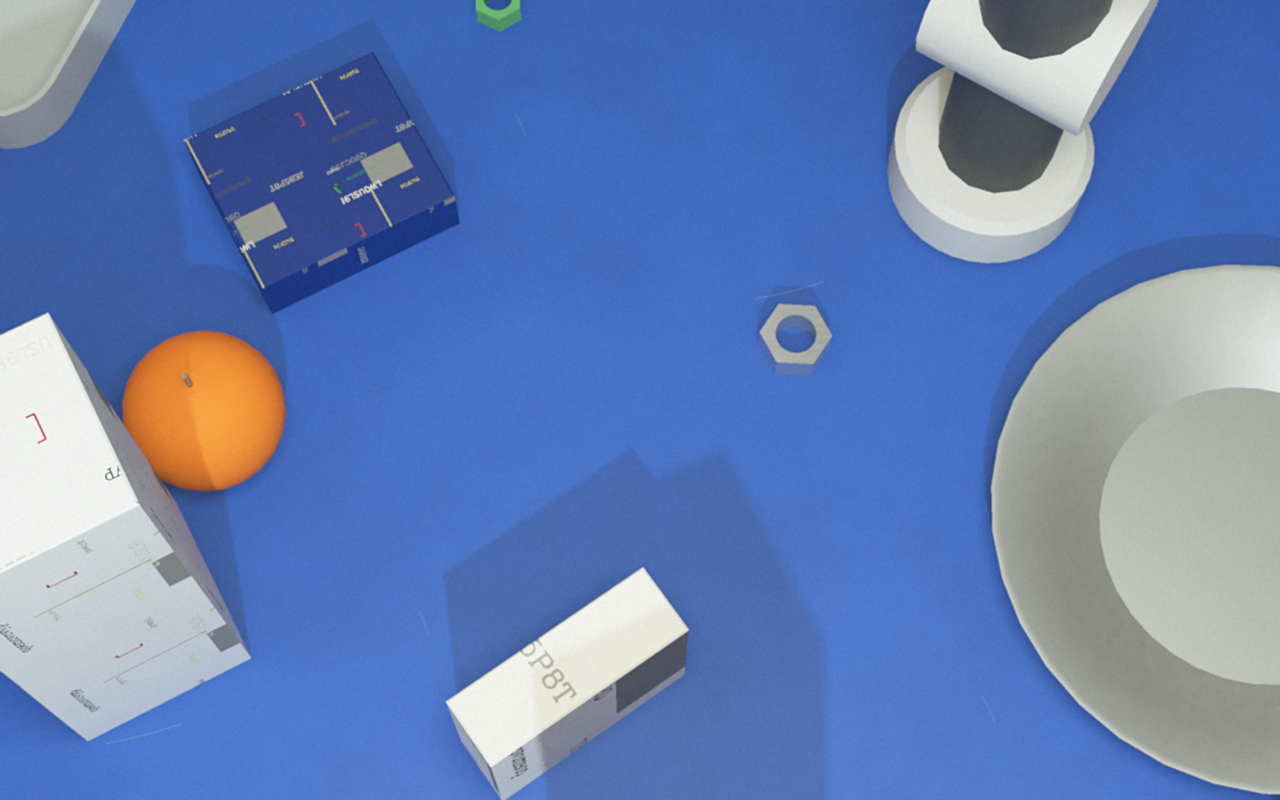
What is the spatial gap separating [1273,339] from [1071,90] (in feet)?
0.58

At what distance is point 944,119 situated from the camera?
0.85 metres

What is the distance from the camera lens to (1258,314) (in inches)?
33.84

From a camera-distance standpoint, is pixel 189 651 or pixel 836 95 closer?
pixel 189 651

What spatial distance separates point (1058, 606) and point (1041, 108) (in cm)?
19.4

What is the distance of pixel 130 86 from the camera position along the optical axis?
91.3cm

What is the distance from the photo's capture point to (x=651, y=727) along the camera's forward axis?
0.81 meters

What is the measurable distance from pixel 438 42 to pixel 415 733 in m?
0.30

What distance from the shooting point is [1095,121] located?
0.91 meters

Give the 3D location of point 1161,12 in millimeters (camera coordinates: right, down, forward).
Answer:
(230, -171, 927)

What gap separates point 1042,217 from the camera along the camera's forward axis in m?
0.85

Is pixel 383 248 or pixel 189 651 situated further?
pixel 383 248

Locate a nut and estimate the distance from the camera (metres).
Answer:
(794, 320), 0.867 metres

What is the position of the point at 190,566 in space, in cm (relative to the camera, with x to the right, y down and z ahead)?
(-15.7, 5.8, 73.3)

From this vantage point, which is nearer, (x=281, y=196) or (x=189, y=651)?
(x=189, y=651)

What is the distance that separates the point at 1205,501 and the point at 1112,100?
0.606ft

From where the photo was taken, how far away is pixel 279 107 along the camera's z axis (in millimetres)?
877

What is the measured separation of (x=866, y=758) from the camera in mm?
811
